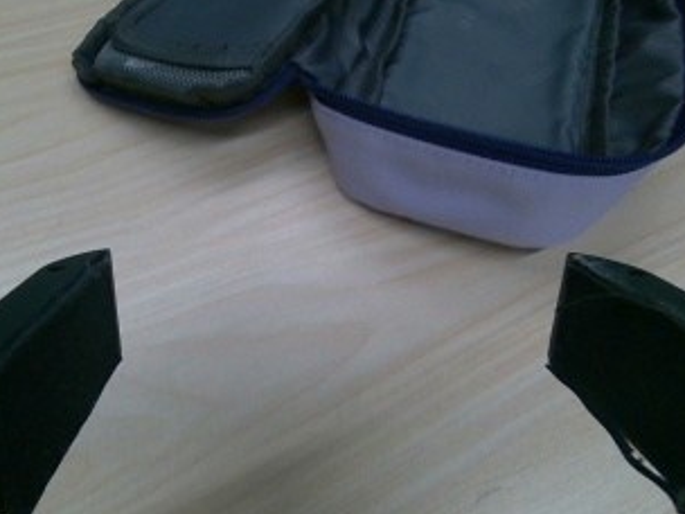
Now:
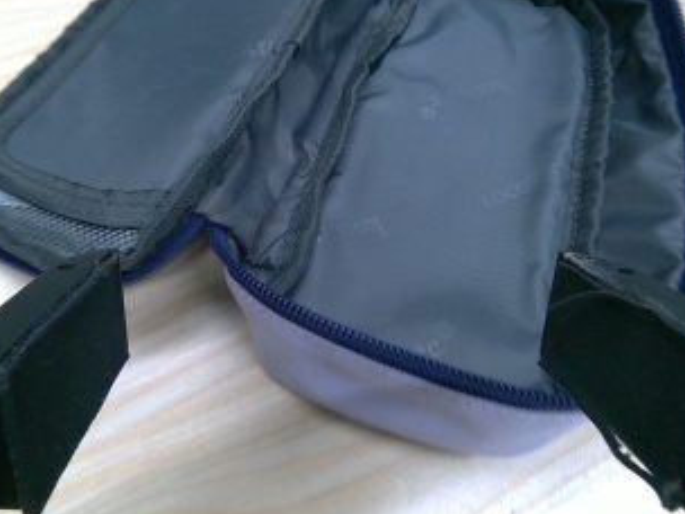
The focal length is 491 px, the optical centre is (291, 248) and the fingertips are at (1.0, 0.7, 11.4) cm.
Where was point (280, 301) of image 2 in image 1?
[364, 111]
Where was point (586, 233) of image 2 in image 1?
[602, 95]
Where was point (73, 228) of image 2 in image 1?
[196, 73]
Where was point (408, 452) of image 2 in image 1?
[467, 253]
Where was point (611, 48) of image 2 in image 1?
out of view
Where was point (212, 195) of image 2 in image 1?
[304, 50]
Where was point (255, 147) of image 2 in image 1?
[332, 30]
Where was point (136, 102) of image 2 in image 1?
out of view
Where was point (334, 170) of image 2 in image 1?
[391, 58]
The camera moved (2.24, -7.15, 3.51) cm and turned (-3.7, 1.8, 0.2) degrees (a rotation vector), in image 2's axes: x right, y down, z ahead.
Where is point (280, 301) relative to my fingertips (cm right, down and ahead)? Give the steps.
Same point in image 1: (364, 111)
Lens distortion: small
Without the rotation = (364, 111) rotated by (3.7, -1.8, -0.2) degrees = (349, 77)
Shift in y = 77 − 301 = -224 px
Pixels from centre = 77 − 248 = -171 px
Depth = (focal length × move down − pixels from centre × move ahead) ÷ shift = (491 × (-7.15) − (-171) × 3.51) ÷ (-224) = (-3510.65 − (-600.21)) ÷ (-224) = -2910.44 ÷ (-224) = 13.0 cm
Right of the camera = (x − centre x) × depth ÷ focal length = (280 − 291) × 13.0 ÷ 491 = -0.3 cm
Down from the camera = (y − centre y) × depth ÷ focal length = (301 − 248) × 13.0 ÷ 491 = 1.4 cm
From the fingertips = (right, down, depth) − fingertips = (-0.3, 1.4, 13.0) − (1.0, 0.7, 11.4) = (-1.3, 0.7, 1.6) cm
If I closed now, would that point be between the fingertips? maybe
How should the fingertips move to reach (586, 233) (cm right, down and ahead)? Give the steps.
Same point in image 1: (602, 95)
Lens distortion: small
Without the rotation = (602, 95) rotated by (3.7, -1.8, -0.2) degrees = (587, 62)
Shift in y = 62 − 233 = -171 px
Pixels from centre = 62 − 248 = -186 px
Depth = (focal length × move down − pixels from centre × move ahead) ÷ shift = (491 × (-7.15) − (-186) × 3.51) ÷ (-171) = (-3510.65 − (-652.86)) ÷ (-171) = -2857.79 ÷ (-171) = 16.7 cm
Right of the camera ≈ 10.2 cm
Down from the camera ≈ -0.5 cm
From the fingertips = (right, down, depth) − fingertips = (10.2, -0.5, 16.7) − (1.0, 0.7, 11.4) = (9.2, -1.2, 5.3) cm
If I closed now, would that point be between the fingertips? no
